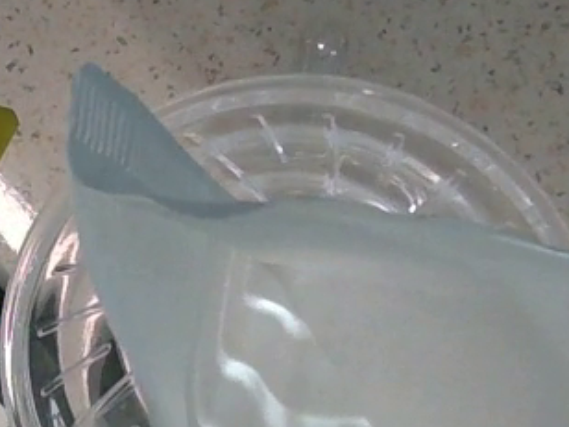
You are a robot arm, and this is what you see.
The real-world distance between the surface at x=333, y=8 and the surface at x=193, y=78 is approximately 6 cm.
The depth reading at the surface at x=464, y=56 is 29 cm.
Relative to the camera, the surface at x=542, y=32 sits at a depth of 29 cm.
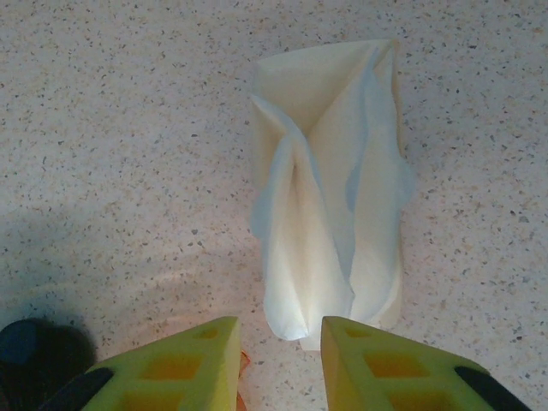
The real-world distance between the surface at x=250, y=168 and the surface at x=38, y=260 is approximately 17 cm.
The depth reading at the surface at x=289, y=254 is 13 cm.
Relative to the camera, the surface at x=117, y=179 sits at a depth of 25 cm.
